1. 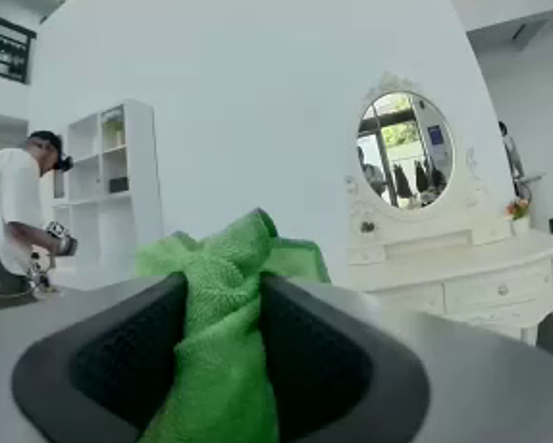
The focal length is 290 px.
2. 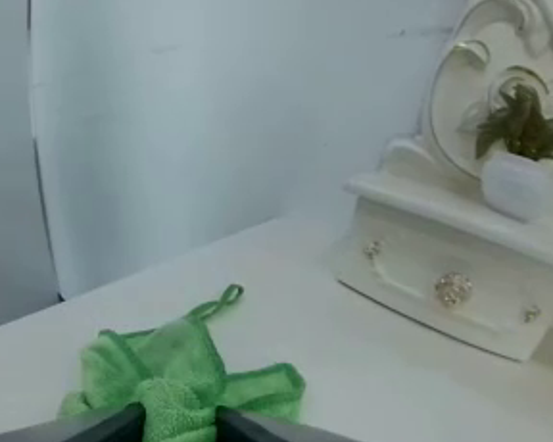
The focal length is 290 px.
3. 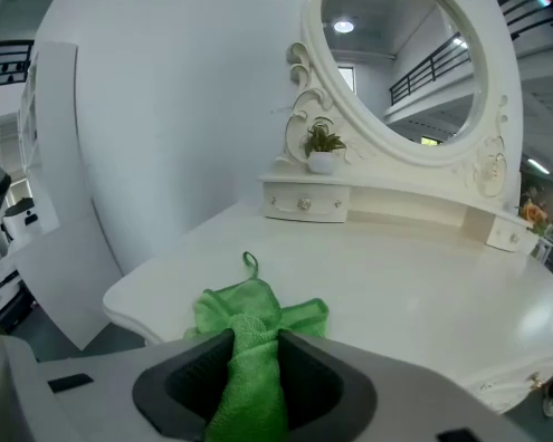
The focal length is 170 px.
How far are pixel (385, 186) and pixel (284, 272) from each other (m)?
0.25
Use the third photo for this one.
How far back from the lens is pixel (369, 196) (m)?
0.39
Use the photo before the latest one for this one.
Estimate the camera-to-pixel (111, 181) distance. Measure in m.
0.63
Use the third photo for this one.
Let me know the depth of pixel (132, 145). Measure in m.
0.54
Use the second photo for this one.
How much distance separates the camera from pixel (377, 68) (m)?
0.34
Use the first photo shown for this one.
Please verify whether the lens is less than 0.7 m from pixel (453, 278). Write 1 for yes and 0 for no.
0
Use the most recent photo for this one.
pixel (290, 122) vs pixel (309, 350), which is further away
pixel (290, 122)
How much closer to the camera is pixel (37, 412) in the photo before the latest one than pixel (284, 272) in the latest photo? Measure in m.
0.12
